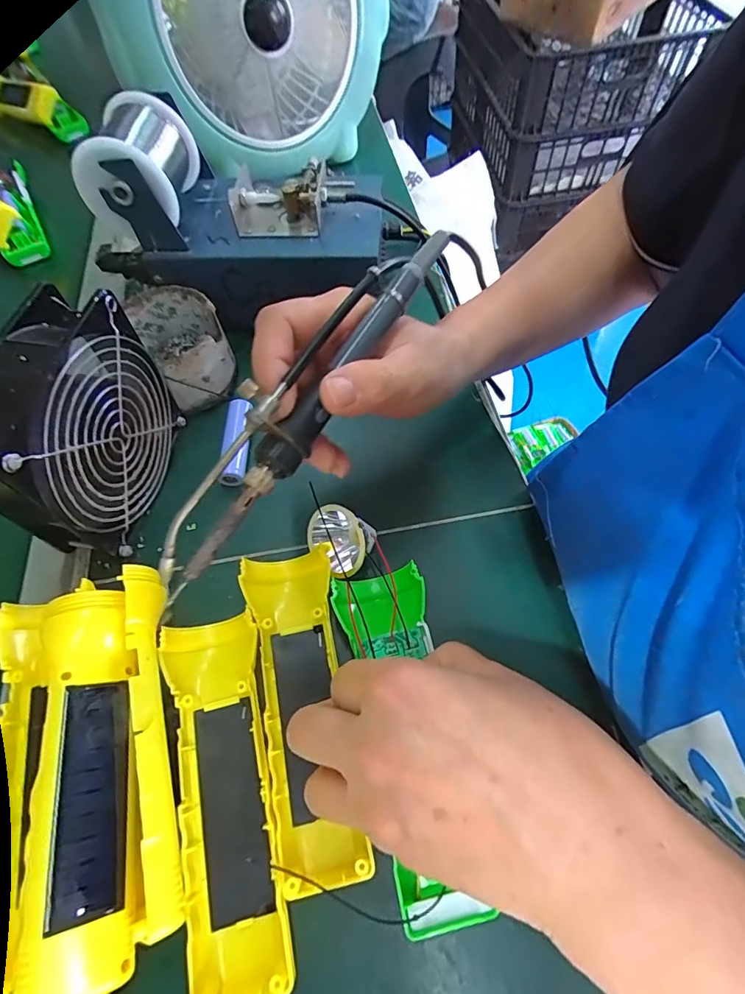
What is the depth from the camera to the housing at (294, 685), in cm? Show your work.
Opposite edges: (283, 561), (330, 890)
Actual size parallel to the image plane ≈ 18.2 cm
Apparent size = sqrt((330 - 283)^2 + (890 - 561)^2) = 332 px
Focal length ≈ 460 px
Distance from the camera = focal length * actual size / apparent size = 460 * 18.2 / 332 = 25.2 cm
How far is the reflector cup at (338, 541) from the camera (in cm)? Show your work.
Opposite edges: (309, 519), (364, 560)
Actual size parallel to the image plane ≈ 4.2 cm
Apparent size = sqrt((364 - 309)^2 + (560 - 519)^2) = 69 px
Distance from the camera = focal length * actual size / apparent size = 460 * 4.2 / 69 = 28.0 cm
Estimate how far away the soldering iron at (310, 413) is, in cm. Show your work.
Opposite edges: (413, 256), (163, 624)
Actual size parallel to the image plane ≈ 19.3 cm
Apparent size = sqrt((413 - 163)^2 + (624 - 256)^2) = 445 px
Distance from the camera = focal length * actual size / apparent size = 460 * 19.3 / 445 = 20.0 cm
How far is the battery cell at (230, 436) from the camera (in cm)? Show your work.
Opposite edges: (238, 398), (232, 487)
Actual size parallel to the image plane ≈ 6.4 cm
Apparent size = sqrt((238 - 232)^2 + (487 - 398)^2) = 89 px
Distance from the camera = focal length * actual size / apparent size = 460 * 6.4 / 89 = 33.1 cm
